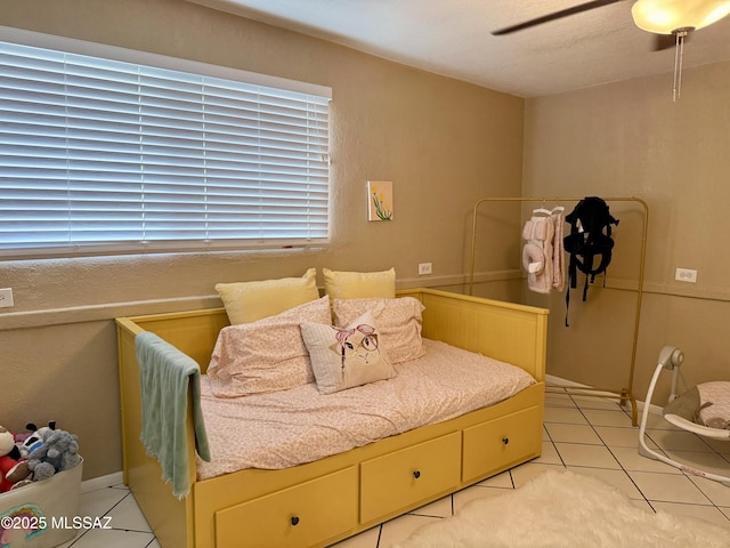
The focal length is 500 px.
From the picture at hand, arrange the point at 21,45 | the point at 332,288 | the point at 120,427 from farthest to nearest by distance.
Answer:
the point at 332,288 → the point at 120,427 → the point at 21,45

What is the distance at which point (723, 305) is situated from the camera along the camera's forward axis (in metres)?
3.24

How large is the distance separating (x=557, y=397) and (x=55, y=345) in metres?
3.33

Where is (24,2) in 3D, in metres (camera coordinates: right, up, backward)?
(-1.44, 1.15, -2.13)

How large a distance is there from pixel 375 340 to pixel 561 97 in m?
2.71

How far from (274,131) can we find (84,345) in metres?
1.49

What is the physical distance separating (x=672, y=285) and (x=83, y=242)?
359cm

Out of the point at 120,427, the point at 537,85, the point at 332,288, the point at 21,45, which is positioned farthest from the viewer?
the point at 537,85

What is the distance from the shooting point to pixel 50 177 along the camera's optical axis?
7.37 ft

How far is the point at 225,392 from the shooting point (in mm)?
2324

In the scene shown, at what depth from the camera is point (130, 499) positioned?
7.89 feet

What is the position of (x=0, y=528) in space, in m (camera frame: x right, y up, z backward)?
(-1.36, -0.95, -1.88)

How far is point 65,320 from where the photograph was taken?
232 centimetres

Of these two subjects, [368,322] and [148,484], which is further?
[368,322]

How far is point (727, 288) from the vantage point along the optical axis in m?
3.22

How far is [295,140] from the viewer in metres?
2.97

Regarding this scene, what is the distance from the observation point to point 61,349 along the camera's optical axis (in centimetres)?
234

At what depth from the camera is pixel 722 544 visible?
2.09 meters

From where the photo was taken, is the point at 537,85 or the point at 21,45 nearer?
the point at 21,45

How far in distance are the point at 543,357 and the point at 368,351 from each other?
0.99 meters

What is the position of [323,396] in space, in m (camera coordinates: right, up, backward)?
(-0.19, -0.57, -2.34)

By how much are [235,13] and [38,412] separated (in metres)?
2.18
